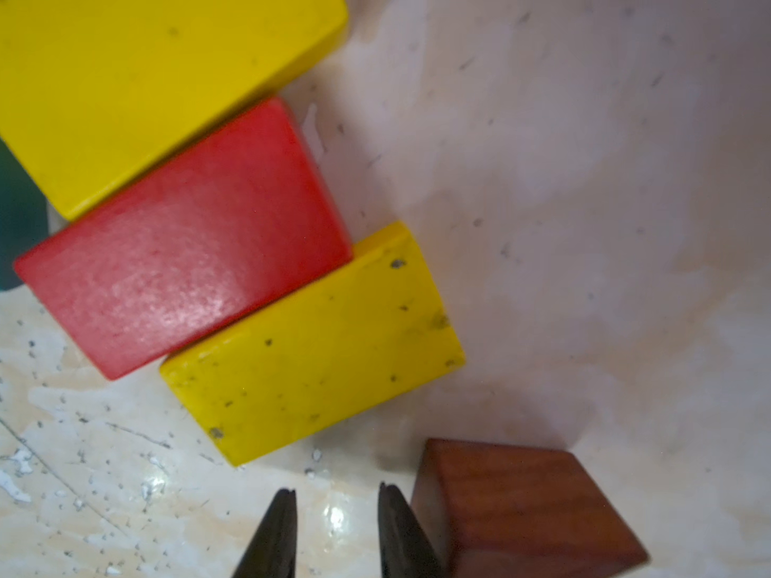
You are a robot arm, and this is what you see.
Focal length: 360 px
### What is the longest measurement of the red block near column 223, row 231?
About 6.2 centimeters

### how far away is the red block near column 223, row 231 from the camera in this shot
About 6.9 centimeters

